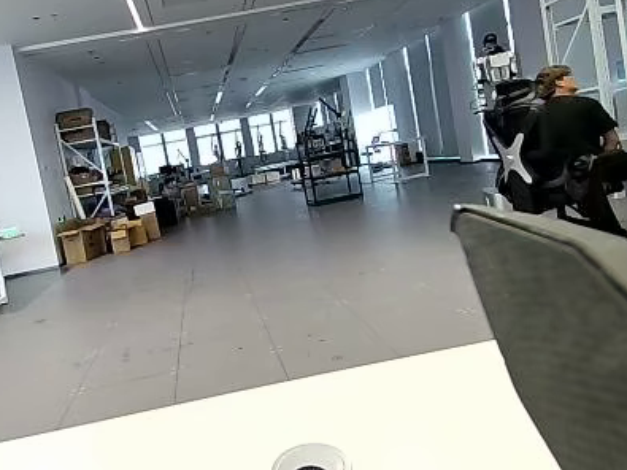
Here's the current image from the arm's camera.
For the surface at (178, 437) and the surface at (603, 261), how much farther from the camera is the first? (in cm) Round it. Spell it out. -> Thirty-eight centimetres
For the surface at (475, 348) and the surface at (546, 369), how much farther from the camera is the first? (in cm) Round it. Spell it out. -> Forty-six centimetres
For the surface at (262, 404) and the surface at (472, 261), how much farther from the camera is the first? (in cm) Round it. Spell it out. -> Thirty-eight centimetres
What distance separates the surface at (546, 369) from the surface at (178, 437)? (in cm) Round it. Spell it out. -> Forty-three centimetres
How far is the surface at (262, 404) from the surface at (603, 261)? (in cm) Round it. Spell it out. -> Forty-five centimetres
